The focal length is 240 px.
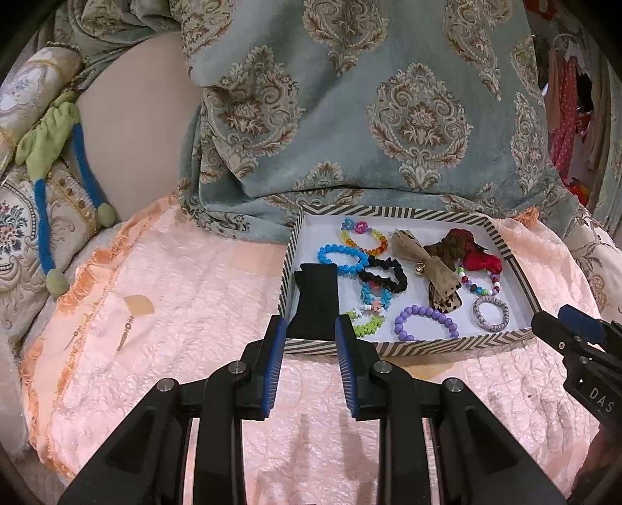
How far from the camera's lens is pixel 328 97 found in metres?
0.357

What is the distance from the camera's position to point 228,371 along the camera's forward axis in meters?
0.074

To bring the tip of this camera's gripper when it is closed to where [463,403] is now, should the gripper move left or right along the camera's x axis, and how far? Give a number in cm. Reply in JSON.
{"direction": "right", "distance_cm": 4.7}

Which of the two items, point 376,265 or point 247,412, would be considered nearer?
point 247,412

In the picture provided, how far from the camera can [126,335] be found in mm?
244

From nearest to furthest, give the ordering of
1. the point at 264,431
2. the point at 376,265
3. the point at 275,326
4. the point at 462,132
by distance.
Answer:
the point at 275,326
the point at 264,431
the point at 376,265
the point at 462,132

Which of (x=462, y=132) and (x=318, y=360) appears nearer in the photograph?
(x=318, y=360)

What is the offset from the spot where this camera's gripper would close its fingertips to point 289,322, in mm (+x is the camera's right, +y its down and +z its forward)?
(-21, 26, 98)

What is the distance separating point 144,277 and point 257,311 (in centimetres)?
21.7

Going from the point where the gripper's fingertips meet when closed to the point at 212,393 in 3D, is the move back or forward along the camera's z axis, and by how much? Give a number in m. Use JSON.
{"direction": "back", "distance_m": 0.068}

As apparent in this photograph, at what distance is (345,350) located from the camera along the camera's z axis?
9.0cm

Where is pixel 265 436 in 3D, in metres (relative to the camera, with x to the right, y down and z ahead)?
(-0.040, 0.151, 0.162)

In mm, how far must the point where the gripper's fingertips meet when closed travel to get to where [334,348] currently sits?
92

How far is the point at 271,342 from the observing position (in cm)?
9.4

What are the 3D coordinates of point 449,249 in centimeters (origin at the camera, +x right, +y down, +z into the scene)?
(19.8, -1.6, 30.2)

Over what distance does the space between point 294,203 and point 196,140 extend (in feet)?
0.769

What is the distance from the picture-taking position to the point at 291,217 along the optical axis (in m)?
0.400

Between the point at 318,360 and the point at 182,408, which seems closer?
the point at 182,408

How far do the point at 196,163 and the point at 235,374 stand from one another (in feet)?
1.446

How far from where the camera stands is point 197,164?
1.304 feet

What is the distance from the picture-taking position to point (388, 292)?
27.0cm

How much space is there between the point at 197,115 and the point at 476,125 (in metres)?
0.543

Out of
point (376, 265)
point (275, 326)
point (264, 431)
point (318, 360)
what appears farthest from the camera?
point (376, 265)

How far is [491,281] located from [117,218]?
0.935 metres

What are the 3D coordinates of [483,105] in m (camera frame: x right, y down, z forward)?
(0.337, -0.304, 0.301)

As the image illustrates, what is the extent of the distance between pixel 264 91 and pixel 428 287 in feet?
1.368

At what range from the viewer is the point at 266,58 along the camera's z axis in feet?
0.935
